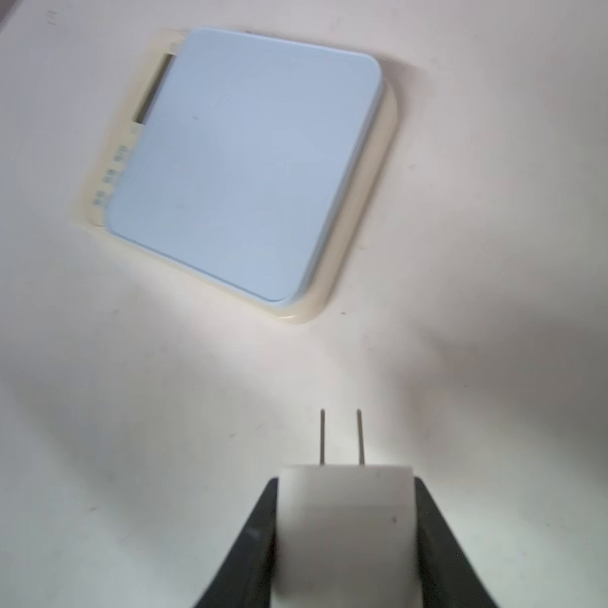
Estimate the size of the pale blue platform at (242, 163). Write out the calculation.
True span ≈ 12.7 cm
Edge pixels: (196, 272), (296, 42)
Apparent span = sqrt((296 - 196)^2 + (272 - 42)^2) = 251 px
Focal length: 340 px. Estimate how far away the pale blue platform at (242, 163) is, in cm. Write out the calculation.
Depth = focal length * true span / apparent span = 340 * 12.7 / 251 = 17.2 cm
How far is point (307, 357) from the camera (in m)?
0.187
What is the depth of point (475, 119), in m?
0.188
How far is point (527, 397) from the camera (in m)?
0.159
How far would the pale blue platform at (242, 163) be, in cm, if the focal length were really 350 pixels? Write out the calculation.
Depth = focal length * true span / apparent span = 350 * 12.7 / 251 = 17.7 cm
